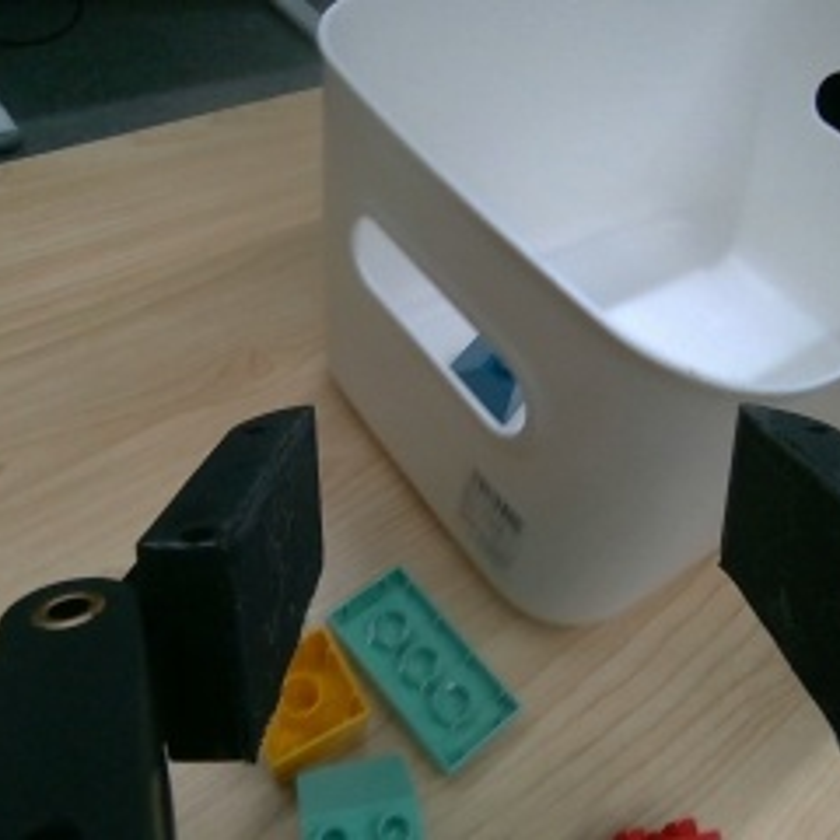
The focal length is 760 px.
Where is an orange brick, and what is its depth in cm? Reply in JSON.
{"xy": [313, 698], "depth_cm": 23.1}
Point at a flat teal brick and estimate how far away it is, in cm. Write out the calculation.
Position in the image: (428, 666)
Opposite edges: (360, 593), (485, 744)
Apparent span = √((485 - 360)² + (744 - 593)²) = 196 px
Physical span ≈ 6.4 cm
Depth = focal length · physical span / apparent span = 760 · 6.4 / 196 = 24.8 cm
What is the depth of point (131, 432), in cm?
29.6
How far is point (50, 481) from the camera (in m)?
0.278
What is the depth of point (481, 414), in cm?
21.8
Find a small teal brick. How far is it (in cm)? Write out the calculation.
Position in the image: (358, 803)
Opposite edges: (299, 796), (418, 796)
Apparent span = 418 - 299 = 119 px
Physical span ≈ 3.3 cm
Depth = focal length · physical span / apparent span = 760 · 3.3 / 119 = 21.1 cm
